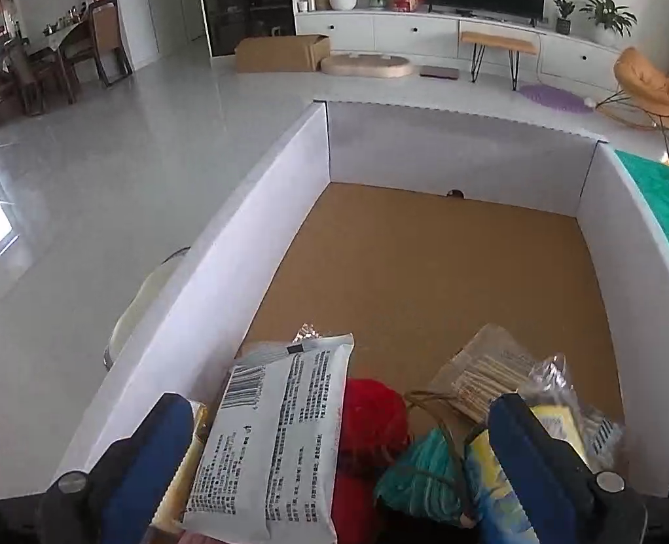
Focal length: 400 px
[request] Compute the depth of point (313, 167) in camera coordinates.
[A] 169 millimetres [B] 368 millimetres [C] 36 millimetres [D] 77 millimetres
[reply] B
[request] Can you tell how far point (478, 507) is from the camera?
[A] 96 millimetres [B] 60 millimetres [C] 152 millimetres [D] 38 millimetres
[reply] C
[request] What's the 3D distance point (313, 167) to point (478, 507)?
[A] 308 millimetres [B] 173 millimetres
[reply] A
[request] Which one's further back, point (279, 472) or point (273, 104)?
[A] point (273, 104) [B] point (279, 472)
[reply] A
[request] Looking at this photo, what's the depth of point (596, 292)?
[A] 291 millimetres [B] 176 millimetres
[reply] A
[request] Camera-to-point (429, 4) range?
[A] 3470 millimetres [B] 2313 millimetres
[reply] B
